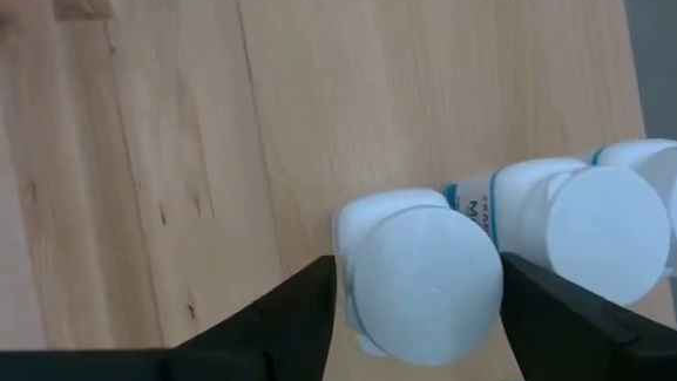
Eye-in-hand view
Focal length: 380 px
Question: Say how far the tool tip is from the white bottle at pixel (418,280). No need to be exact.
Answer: 0.02 m

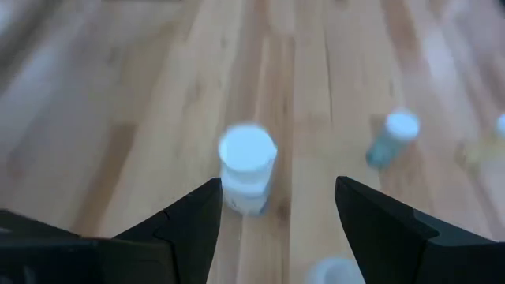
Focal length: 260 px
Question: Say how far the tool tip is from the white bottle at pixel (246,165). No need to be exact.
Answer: 0.07 m

